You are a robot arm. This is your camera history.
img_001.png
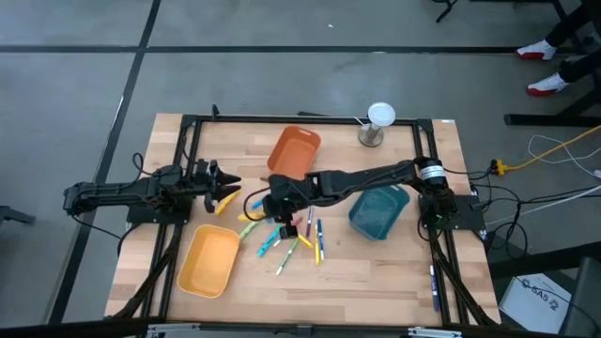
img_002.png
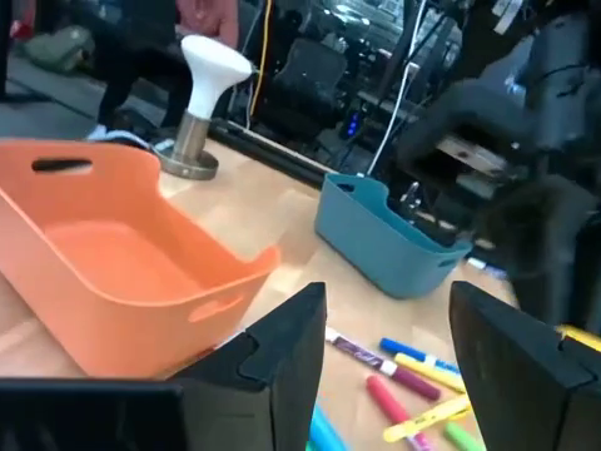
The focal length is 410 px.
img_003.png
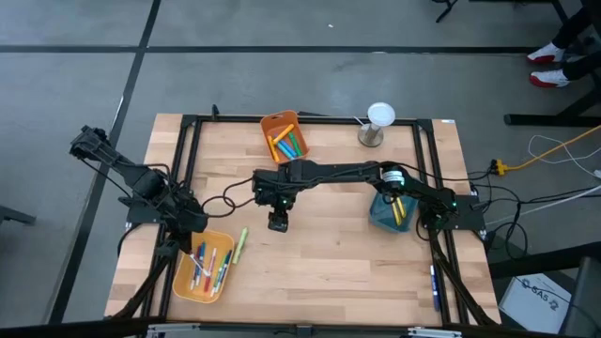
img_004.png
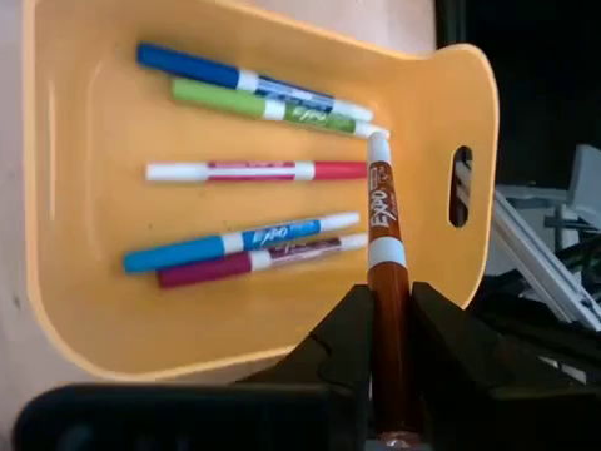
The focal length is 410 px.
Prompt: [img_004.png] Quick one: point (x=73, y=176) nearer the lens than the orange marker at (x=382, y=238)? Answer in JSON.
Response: {"result": false}

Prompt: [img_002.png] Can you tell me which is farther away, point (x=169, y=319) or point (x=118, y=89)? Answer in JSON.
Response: {"result": "point (x=118, y=89)"}

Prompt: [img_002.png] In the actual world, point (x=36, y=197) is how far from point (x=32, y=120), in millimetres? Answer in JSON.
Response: {"result_mm": 2686}

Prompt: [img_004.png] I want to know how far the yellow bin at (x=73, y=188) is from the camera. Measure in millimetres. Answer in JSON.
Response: {"result_mm": 183}

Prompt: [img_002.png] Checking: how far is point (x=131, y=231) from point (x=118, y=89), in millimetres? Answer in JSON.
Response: {"result_mm": 2697}

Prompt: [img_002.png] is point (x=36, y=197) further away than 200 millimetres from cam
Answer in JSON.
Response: {"result": true}

